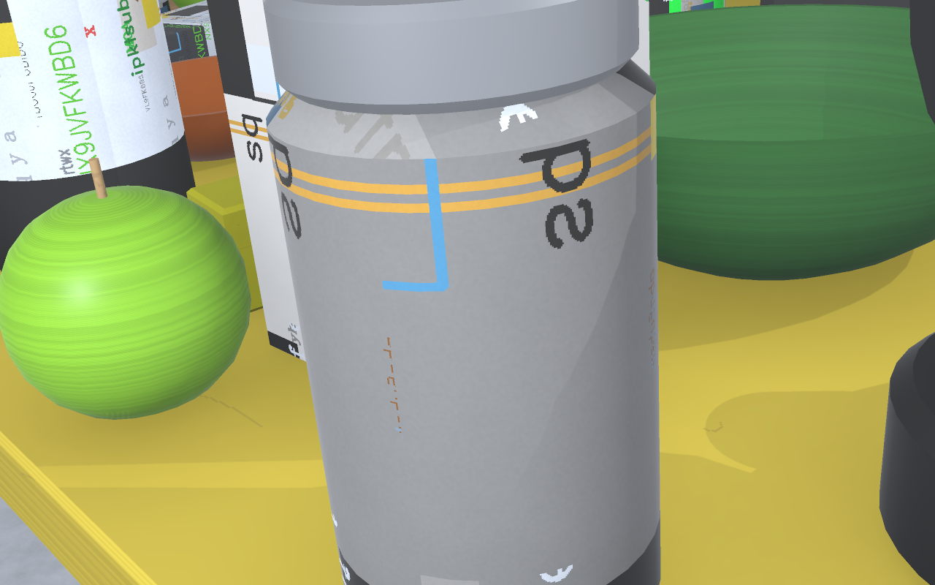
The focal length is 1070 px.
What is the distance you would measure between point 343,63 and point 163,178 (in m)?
0.253

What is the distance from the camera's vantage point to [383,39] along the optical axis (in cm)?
14.3

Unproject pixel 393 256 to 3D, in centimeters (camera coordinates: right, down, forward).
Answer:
(-1.1, -0.5, 15.5)

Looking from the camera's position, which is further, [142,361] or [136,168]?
[136,168]

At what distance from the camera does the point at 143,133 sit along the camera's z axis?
372 mm

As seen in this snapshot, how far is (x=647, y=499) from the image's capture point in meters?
0.189

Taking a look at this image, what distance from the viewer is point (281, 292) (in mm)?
307

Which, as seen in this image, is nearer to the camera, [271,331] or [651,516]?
[651,516]

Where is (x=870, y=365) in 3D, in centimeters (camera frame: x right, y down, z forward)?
(10.7, 1.9, 28.4)

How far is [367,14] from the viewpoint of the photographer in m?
0.144

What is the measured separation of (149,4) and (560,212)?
26.4 cm

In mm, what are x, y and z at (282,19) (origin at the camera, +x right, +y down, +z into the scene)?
(-26, -39, 153)

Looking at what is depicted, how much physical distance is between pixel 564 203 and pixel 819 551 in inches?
4.34

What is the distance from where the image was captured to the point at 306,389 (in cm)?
29.8

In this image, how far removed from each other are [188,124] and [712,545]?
0.319m

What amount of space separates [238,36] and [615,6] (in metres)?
0.149

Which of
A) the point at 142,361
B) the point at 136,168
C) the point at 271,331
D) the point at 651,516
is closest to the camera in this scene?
the point at 651,516

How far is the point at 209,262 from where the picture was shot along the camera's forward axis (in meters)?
0.273

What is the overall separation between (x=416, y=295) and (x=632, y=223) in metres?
0.035

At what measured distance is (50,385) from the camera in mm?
268

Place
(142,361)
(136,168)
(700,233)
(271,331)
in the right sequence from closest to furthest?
(142,361)
(700,233)
(271,331)
(136,168)

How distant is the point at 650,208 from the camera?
0.169 meters

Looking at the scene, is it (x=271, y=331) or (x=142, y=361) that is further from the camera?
(x=271, y=331)
